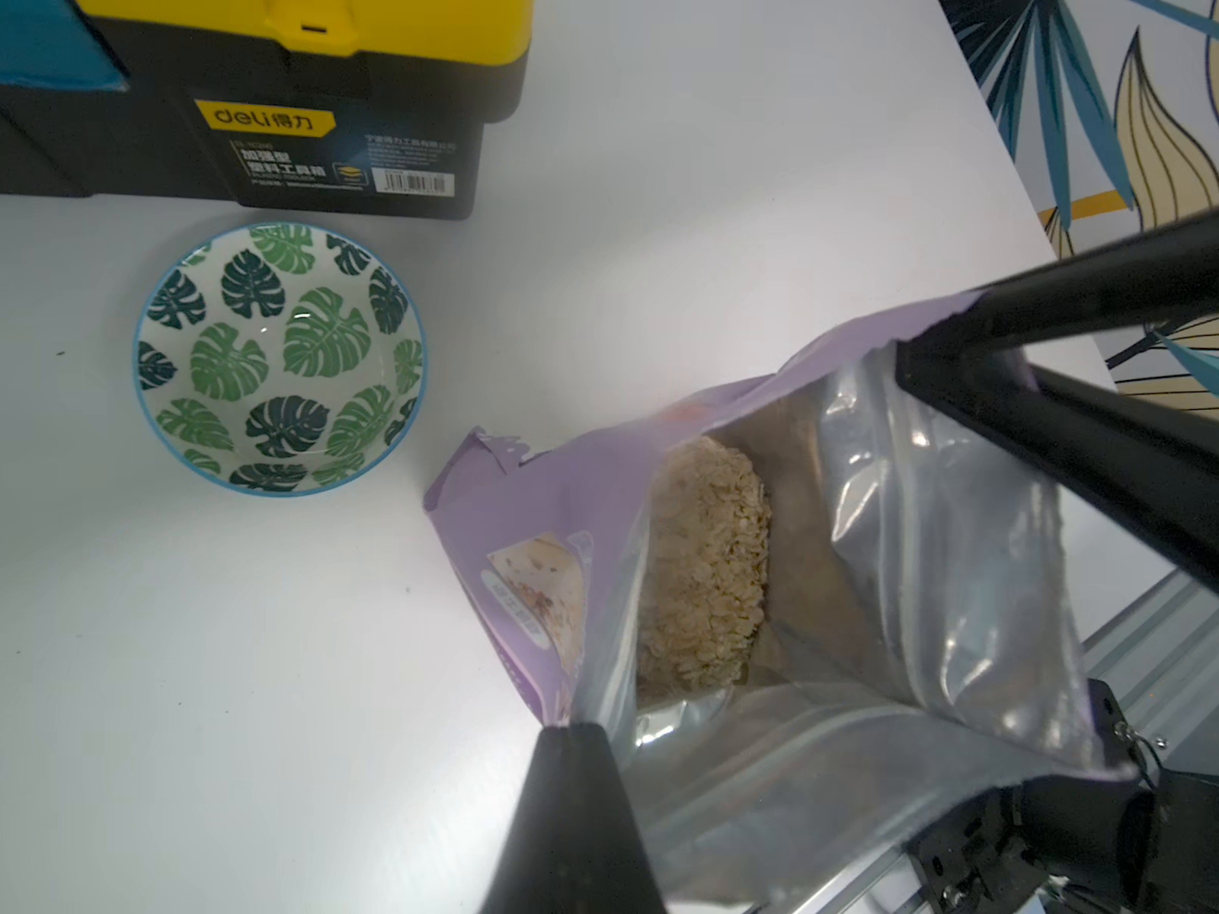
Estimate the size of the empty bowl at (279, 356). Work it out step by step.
True span: about 12.3 cm
Edges: (279, 222), (279, 496)
Apparent span = 496 - 222 = 274 px
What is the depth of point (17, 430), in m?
0.252
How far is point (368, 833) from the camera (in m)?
0.261
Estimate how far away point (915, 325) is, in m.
0.105
